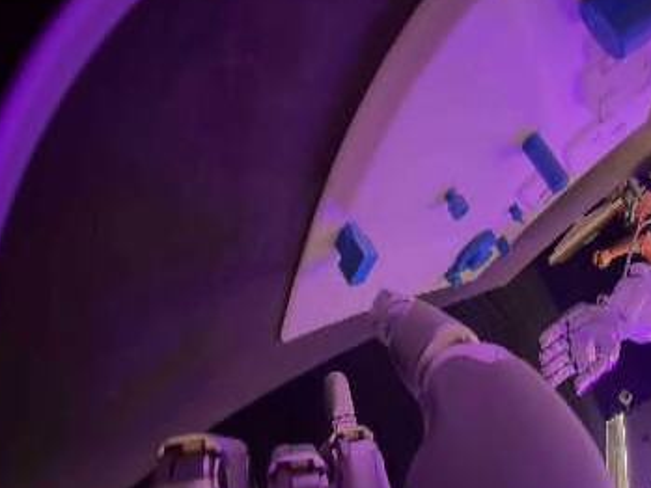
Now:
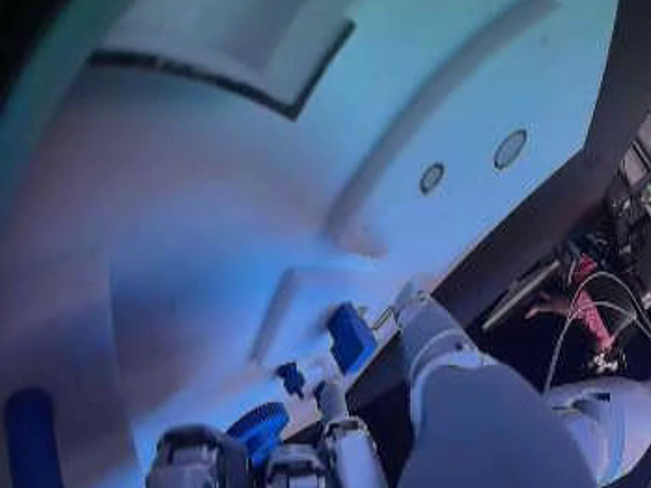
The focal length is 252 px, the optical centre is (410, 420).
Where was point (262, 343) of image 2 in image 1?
[528, 183]
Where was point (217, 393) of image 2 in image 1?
[501, 201]
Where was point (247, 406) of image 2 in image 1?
[489, 224]
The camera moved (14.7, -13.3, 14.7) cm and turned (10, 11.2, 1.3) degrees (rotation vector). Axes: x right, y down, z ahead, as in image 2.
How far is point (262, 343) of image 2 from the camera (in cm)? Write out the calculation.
Same point in image 1: (528, 183)
Lens distortion: too large to triangulate
Depth ≈ 10.8 cm
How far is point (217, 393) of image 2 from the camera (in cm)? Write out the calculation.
Same point in image 1: (501, 201)
Lens distortion: too large to triangulate
Depth ≈ 11.0 cm
